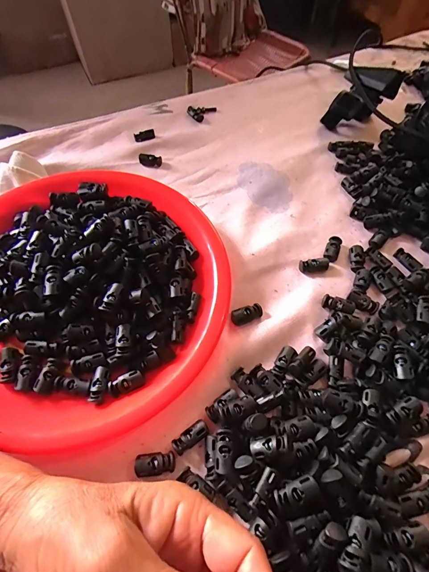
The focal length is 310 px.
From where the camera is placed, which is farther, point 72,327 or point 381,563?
point 72,327

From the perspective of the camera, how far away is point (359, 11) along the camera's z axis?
53.77 inches

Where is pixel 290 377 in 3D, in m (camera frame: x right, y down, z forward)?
(0.061, 0.073, 0.251)

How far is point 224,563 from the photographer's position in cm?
14.9

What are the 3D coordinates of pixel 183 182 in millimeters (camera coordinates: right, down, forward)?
(-36, -124, 375)

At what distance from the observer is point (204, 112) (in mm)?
441

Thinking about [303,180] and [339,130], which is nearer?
[303,180]

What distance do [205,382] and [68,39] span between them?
170.6 centimetres

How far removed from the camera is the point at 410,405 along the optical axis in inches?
8.93

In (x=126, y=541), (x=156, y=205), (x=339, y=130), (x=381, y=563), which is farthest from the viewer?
(x=339, y=130)

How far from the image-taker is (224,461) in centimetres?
20.9

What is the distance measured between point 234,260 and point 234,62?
3.267 feet

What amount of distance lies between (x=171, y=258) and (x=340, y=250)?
169 mm

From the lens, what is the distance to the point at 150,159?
38.0 centimetres

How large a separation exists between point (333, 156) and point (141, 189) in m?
0.246

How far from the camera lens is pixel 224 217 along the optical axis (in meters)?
0.345

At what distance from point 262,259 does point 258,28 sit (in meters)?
1.126

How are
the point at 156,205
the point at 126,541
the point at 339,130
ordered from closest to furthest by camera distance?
1. the point at 126,541
2. the point at 156,205
3. the point at 339,130

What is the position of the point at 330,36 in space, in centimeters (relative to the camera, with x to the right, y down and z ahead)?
(53.1, -114.4, 143.9)

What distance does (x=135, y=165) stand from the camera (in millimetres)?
382

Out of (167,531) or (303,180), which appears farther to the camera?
(303,180)

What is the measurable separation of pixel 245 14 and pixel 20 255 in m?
1.133

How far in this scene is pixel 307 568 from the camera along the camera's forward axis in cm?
18.9
